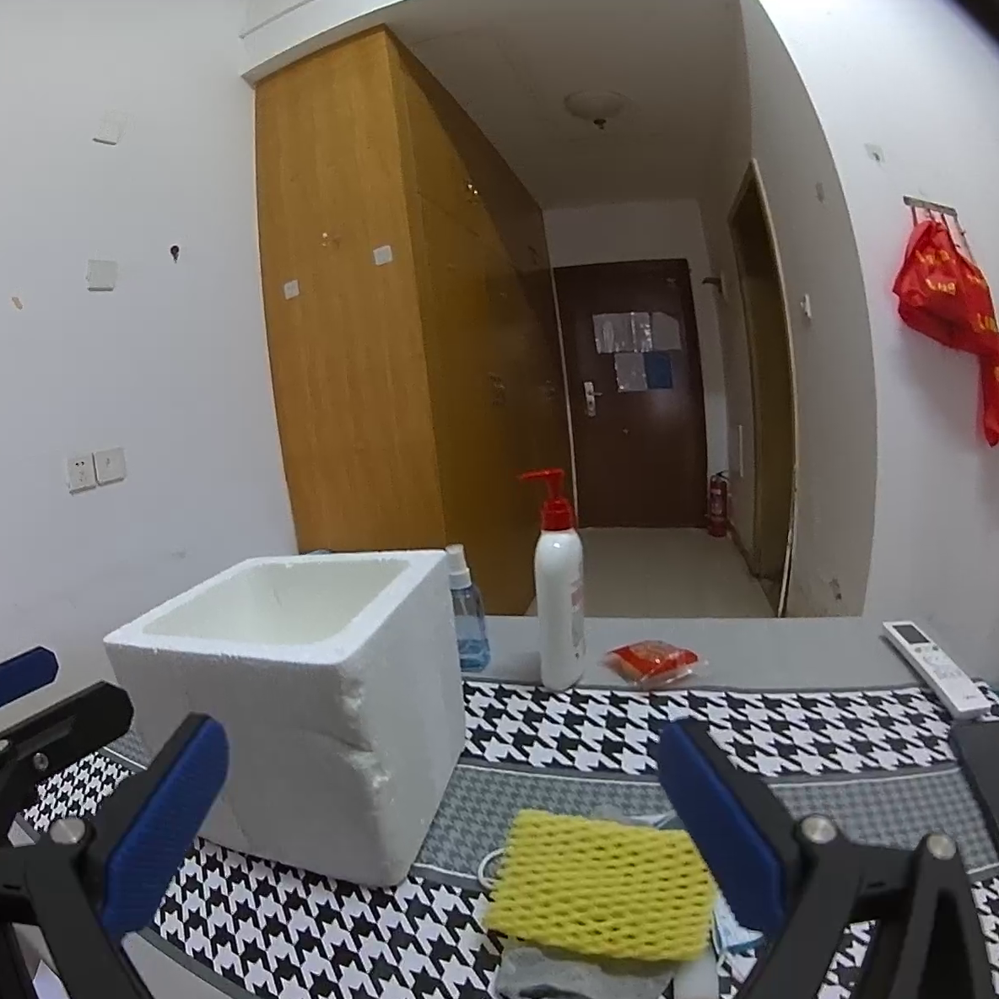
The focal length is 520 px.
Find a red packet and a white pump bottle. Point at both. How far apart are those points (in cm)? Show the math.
Red packet: pixel (650, 658), depth: about 45.0 cm
White pump bottle: pixel (561, 586), depth: about 43.4 cm
Difference in the image plane: about 11.5 cm
Depth difference = 45.0 - 43.4 = 1.6 cm
Distance = sqrt(difference in the image plane^2 + depth difference^2) = sqrt(11.5^2 + 1.6^2) = 11.6 cm
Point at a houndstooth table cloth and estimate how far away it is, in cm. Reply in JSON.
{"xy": [313, 924], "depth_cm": 24.2}
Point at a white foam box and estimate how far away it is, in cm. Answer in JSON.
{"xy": [305, 704], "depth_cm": 23.0}
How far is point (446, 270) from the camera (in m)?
1.57
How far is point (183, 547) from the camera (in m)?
1.35
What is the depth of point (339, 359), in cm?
154.1
